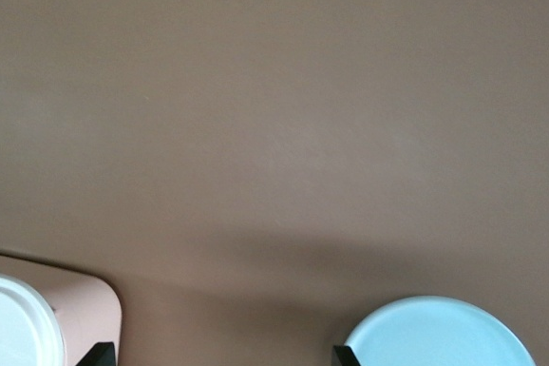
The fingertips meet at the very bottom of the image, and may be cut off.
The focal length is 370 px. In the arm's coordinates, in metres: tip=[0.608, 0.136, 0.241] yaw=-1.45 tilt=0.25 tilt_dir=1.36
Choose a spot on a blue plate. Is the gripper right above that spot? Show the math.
Blue plate: at (447, 360)
Where the gripper would land: (292, 266)
Error right in the picture ≈ 0.159 m
Error up in the picture ≈ -0.094 m
Picture right, in the arm's axes = (cos(yaw), sin(yaw)) = (cos(-1.45), sin(-1.45)) = (0.121, -0.993)
Picture up, in the arm's axes = (-sin(yaw), cos(yaw)) = (0.993, 0.121)
Move = error right × picture right + error up × picture up = 0.159 × (0.121, -0.993) + (-0.094) × (0.993, 0.121) = (-0.074, -0.169) m
Target = tip + move = (0.608, 0.136) + (-0.074, -0.169) = (0.534, -0.033) m
Length of the move = √((-0.074)² + (-0.169)²) = 0.184 m
Lined up (within 0.02 m)? 0.184 ≥ 0.02, so no
